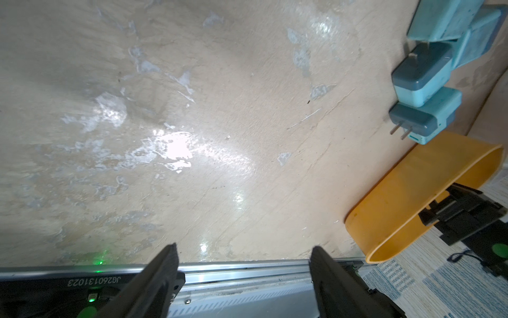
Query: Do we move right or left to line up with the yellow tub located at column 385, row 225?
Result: From the hand's current position, the yellow tub located at column 385, row 225 is to the right.
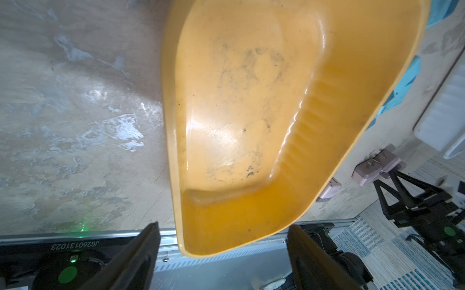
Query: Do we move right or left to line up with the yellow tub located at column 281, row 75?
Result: From the hand's current position, the yellow tub located at column 281, row 75 is to the right.
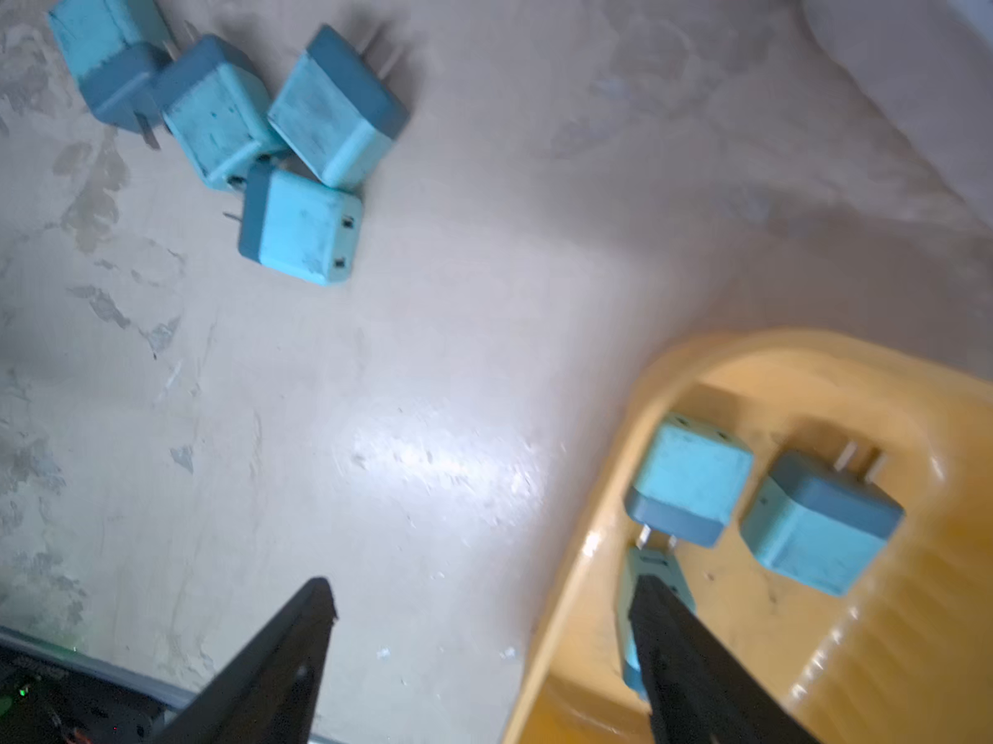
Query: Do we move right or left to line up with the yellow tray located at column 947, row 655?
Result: From the hand's current position, the yellow tray located at column 947, row 655 is to the right.
